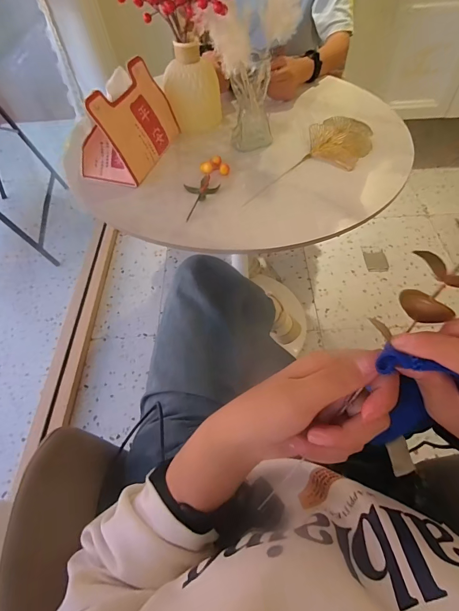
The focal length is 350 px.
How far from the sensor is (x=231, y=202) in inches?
23.18

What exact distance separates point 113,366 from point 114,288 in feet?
1.16

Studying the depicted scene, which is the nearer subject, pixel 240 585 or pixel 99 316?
pixel 240 585

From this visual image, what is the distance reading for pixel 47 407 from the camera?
1.09 m

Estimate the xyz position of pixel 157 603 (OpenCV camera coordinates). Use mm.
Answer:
(-44, 181, 212)

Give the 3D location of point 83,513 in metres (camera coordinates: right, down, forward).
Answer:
(-0.177, 0.252, 0.422)

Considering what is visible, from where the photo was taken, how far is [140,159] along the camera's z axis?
0.62 m

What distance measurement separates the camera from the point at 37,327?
52.49 inches

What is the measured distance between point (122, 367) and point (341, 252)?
100.1 cm

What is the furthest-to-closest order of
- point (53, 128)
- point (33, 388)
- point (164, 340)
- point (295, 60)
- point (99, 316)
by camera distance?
point (53, 128)
point (99, 316)
point (33, 388)
point (295, 60)
point (164, 340)

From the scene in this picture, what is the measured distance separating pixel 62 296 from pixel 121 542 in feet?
4.31

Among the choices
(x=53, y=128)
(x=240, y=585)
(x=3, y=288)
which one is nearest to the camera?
(x=240, y=585)

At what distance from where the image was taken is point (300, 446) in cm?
21.6

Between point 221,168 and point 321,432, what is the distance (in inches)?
20.82

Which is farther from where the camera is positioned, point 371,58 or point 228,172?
point 371,58

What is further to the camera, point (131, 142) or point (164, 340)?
point (131, 142)

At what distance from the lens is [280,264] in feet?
4.80

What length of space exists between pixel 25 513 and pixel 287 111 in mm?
844

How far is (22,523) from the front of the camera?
0.36 m

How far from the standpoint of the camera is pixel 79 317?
1.28 metres

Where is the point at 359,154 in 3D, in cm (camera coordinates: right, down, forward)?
(24.5, -28.5, 65.8)

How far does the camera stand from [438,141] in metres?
1.63

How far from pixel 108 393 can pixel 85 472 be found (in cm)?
74.8
